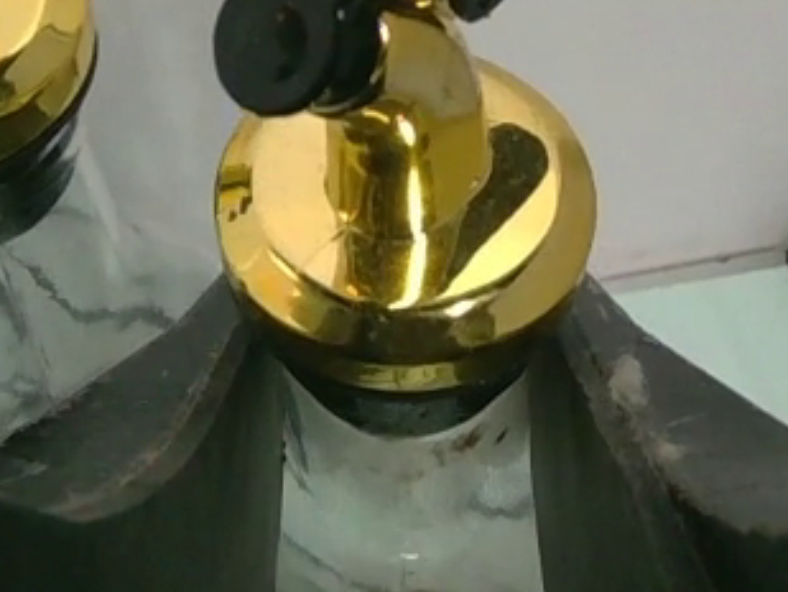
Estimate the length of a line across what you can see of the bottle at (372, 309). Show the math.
Physical size ≈ 2.9 cm
Endpoints: (240, 302), (554, 320)
Size in pixels = √((554 - 240)² + (320 - 302)²) = 315 px
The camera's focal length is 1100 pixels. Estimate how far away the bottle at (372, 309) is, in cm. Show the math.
Depth = focal length · physical size / size in pixels = 1100 · 2.9 / 315 = 10.1 cm
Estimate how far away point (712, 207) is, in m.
0.548
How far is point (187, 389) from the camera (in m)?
0.091
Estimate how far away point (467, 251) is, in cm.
10.1
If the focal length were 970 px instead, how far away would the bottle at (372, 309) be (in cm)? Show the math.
Depth = focal length · physical size / size in pixels = 970 · 2.9 / 315 = 8.9 cm
